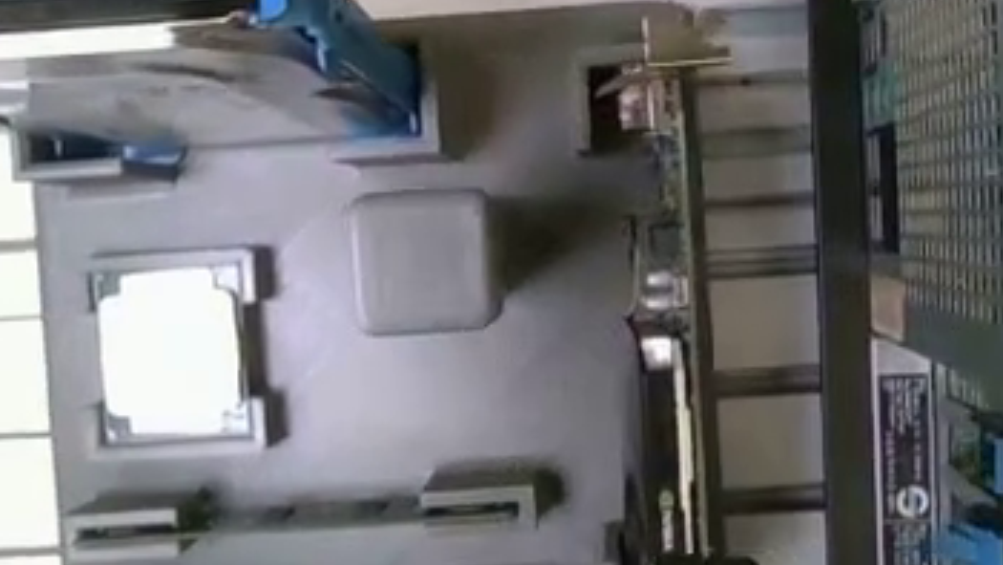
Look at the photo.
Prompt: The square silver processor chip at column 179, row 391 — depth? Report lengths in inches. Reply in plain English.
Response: The camera sees the square silver processor chip at column 179, row 391 at a depth of 13.9 in.

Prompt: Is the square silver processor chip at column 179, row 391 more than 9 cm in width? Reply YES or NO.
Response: NO.

